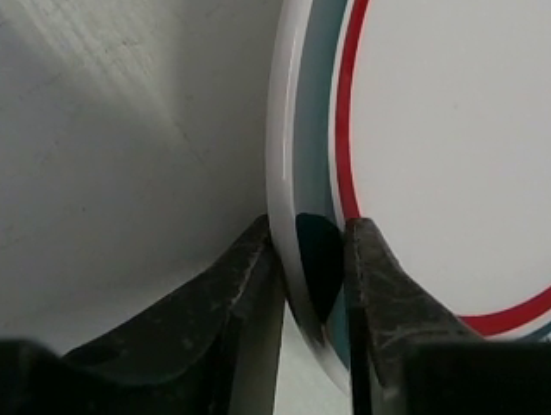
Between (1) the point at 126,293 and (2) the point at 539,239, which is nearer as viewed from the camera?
(1) the point at 126,293

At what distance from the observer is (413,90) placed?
0.154 metres

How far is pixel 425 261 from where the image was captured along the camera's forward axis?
176 millimetres

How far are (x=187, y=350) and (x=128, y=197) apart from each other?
5.6 centimetres

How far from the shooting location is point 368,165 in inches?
6.03

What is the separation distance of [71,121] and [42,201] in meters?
0.015

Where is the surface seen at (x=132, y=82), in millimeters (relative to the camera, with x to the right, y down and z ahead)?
(-25, -22, 121)

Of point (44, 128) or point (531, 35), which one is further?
point (531, 35)

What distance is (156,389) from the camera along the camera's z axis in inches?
2.01

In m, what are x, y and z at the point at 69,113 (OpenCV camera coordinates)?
(-0.034, -0.016, 0.117)

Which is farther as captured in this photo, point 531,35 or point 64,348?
point 531,35

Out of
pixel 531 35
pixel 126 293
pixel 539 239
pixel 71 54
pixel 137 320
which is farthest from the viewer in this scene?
pixel 539 239

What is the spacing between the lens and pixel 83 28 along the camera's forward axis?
4.46 inches

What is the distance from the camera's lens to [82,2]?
11.2 cm

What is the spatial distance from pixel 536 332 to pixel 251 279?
13.7 centimetres

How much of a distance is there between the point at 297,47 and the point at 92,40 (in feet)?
0.113

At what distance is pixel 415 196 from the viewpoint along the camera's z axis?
0.547 feet

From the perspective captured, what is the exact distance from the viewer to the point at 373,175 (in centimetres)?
15.5

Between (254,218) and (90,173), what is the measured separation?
3.8 centimetres

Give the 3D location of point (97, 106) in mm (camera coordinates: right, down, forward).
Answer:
(-30, -18, 119)

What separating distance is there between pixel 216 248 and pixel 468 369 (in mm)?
113

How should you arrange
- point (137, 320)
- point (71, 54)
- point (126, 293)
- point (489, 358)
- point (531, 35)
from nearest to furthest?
point (489, 358), point (137, 320), point (71, 54), point (126, 293), point (531, 35)

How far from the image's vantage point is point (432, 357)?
3.4cm
